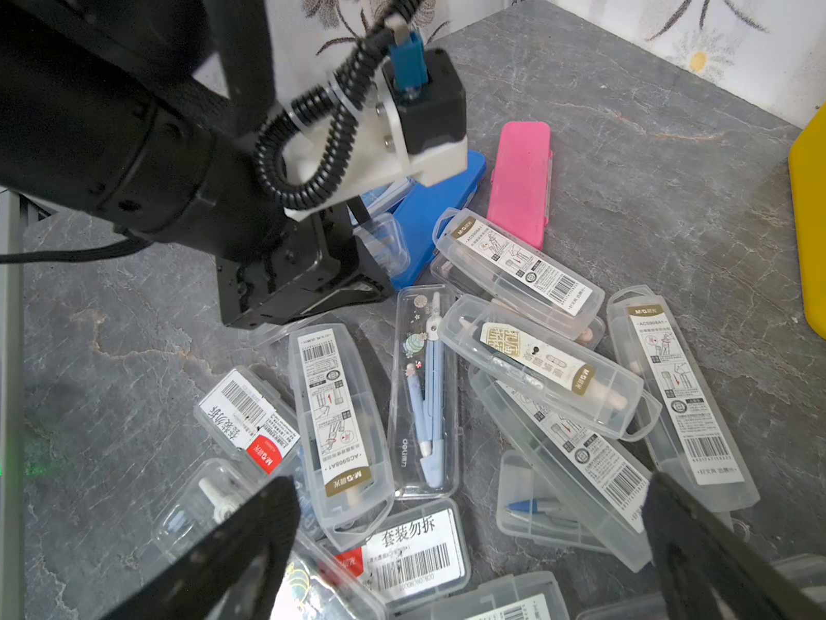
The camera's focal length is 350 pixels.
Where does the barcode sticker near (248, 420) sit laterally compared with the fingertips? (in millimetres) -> 146 mm to the left
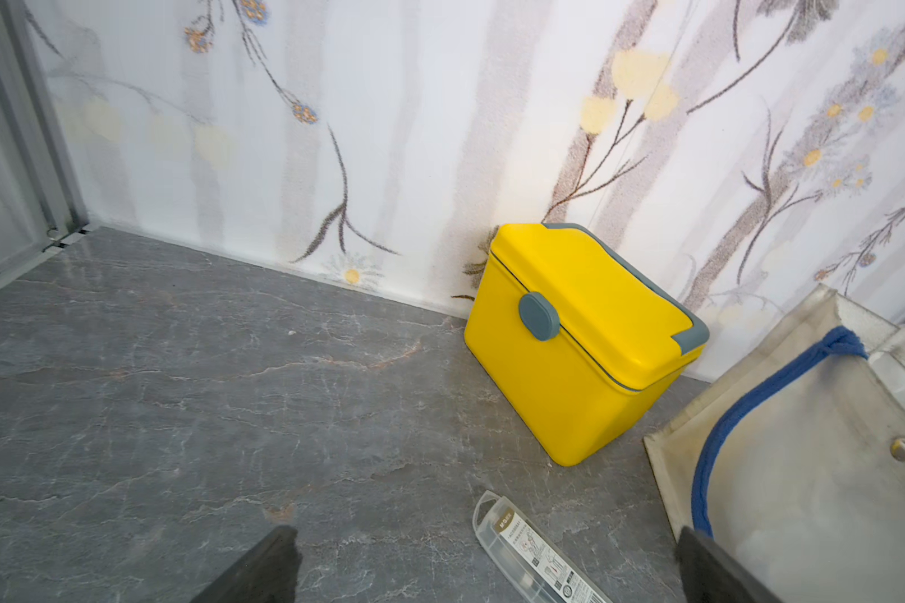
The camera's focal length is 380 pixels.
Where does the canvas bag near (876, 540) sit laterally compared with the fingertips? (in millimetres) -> 225 mm to the right
